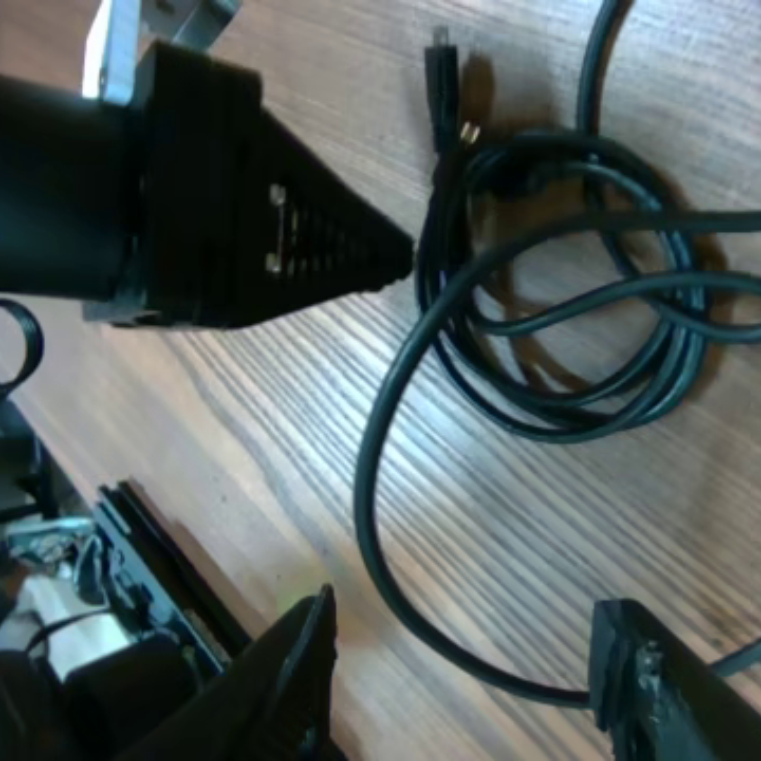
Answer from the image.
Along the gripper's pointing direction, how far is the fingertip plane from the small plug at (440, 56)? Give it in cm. 20.6
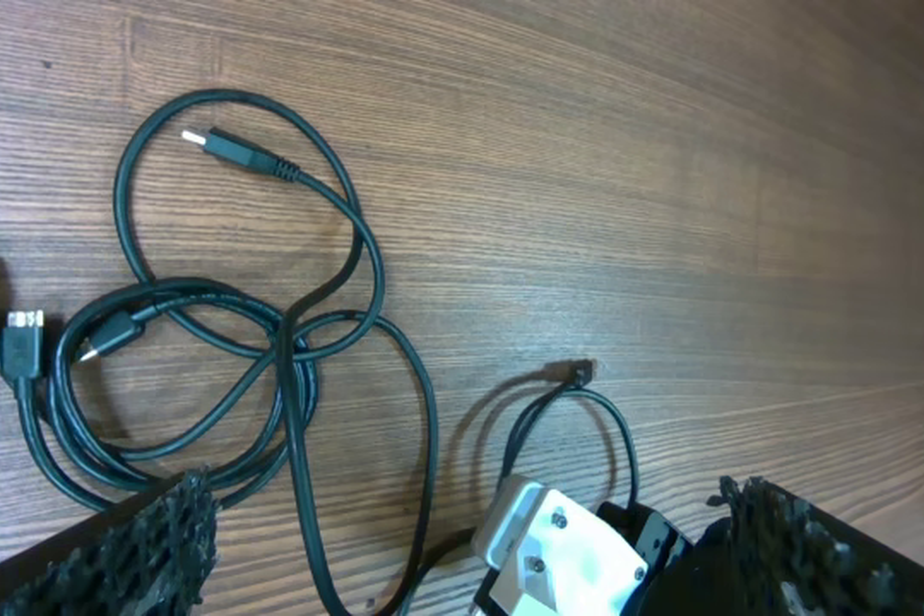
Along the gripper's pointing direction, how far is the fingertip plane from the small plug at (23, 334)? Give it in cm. 11.6
